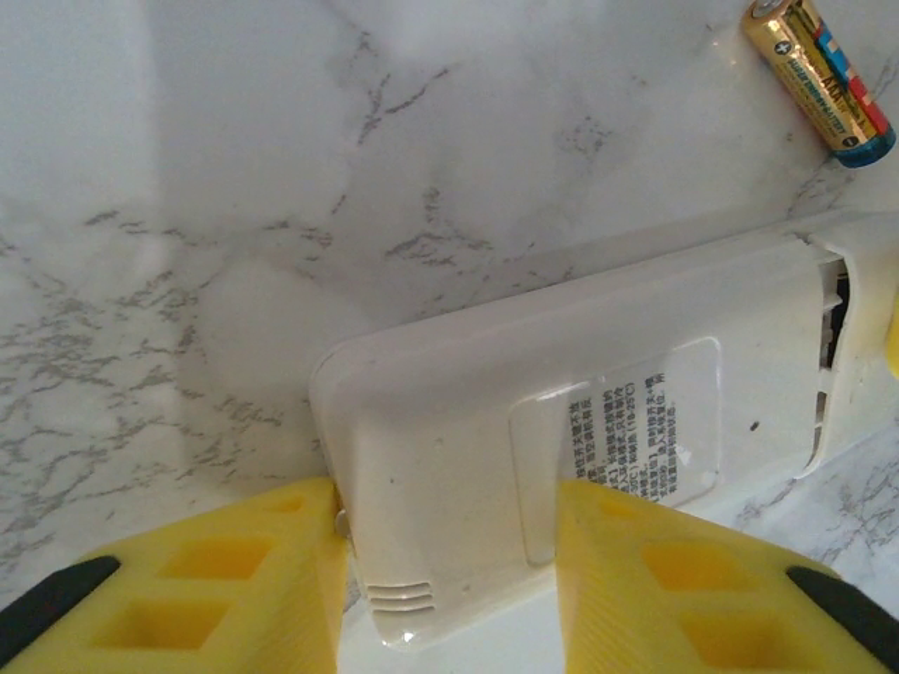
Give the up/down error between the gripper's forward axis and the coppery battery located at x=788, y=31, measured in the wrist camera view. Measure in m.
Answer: 0.072 m up
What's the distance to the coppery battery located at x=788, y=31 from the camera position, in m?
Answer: Around 0.096 m
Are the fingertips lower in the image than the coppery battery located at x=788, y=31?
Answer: Yes
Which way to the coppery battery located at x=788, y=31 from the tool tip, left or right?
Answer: Right
